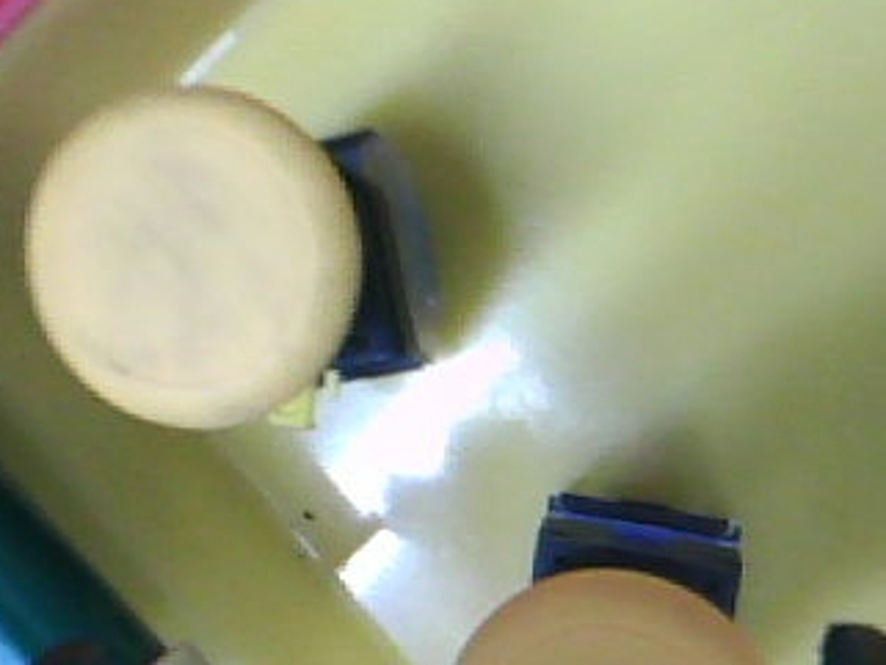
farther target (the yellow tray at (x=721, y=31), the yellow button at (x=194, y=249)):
yellow tray
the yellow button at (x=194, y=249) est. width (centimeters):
3.8
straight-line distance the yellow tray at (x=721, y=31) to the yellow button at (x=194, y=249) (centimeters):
10.5
